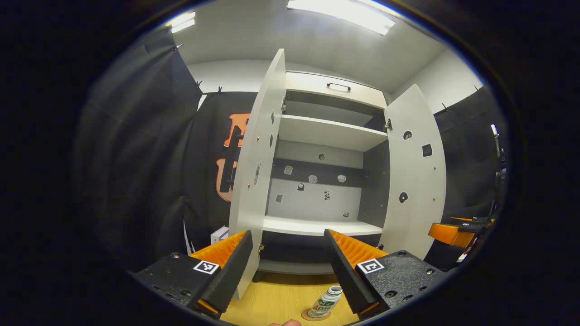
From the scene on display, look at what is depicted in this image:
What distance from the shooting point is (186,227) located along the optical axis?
733 millimetres

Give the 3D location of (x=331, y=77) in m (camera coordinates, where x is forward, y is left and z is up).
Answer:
(0.563, -0.211, 0.486)

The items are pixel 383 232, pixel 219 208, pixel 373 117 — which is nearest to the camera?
pixel 383 232

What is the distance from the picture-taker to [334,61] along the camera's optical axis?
1.355m

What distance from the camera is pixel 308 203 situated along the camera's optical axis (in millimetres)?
728

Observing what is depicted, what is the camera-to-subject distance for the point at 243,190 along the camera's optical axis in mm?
214

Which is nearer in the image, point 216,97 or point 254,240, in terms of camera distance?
point 254,240

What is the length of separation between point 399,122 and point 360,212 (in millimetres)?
560

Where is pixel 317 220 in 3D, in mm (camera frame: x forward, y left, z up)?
(662, -145, -312)

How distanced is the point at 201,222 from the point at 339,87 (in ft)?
4.096

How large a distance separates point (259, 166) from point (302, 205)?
49.8 centimetres

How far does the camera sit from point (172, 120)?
2.162ft

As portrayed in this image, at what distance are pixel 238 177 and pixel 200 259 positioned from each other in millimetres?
150

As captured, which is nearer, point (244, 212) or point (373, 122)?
point (244, 212)

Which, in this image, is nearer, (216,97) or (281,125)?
(281,125)

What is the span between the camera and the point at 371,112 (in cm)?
59.7

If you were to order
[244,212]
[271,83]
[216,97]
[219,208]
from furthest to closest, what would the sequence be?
[216,97]
[219,208]
[271,83]
[244,212]

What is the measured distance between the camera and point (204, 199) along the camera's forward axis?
2.882 ft

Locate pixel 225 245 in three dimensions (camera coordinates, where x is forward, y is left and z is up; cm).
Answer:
(10.4, 5.7, -8.3)

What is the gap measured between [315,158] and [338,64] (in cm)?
167.1

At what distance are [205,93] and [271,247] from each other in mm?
1509

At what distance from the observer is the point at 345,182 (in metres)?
0.747

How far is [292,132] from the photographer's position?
2.216 ft
